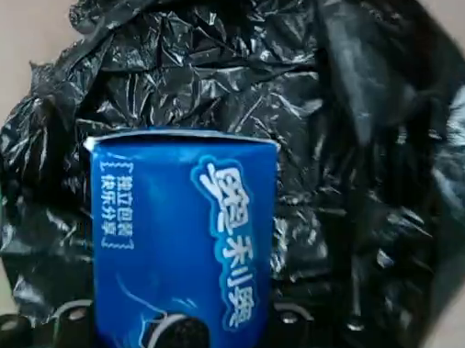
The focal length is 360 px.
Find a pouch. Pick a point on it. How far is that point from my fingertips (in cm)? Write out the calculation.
Where the fingertips would meet: at (186, 282), depth ≈ 15.6 cm
Pouch: at (178, 244), depth ≈ 8.2 cm
Ahead = object depth − fingertip depth = 8.2 − 15.6 = -7.4 cm
Right of the fingertips ≈ 0.2 cm
Down from the fingertips ≈ -3.3 cm
Distance = √(ahead² + right² + down²) = √((-7.4)² + 0.2² + (-3.3)²) = 8.1 cm
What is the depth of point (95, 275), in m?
0.09
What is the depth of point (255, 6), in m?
0.24
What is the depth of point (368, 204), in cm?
17.8
